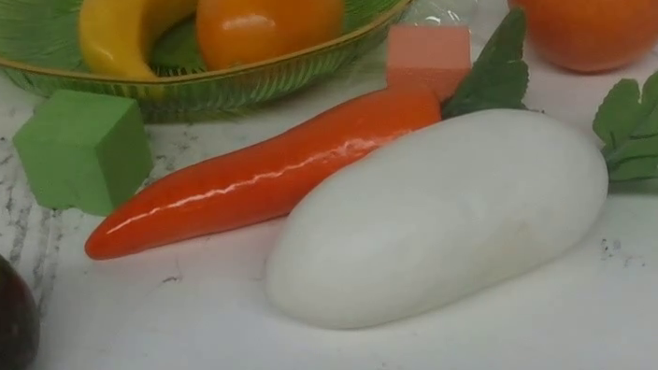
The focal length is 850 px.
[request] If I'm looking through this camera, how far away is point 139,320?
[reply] 29.9 cm
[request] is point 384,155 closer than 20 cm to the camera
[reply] no
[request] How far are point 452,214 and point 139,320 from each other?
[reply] 11.6 cm
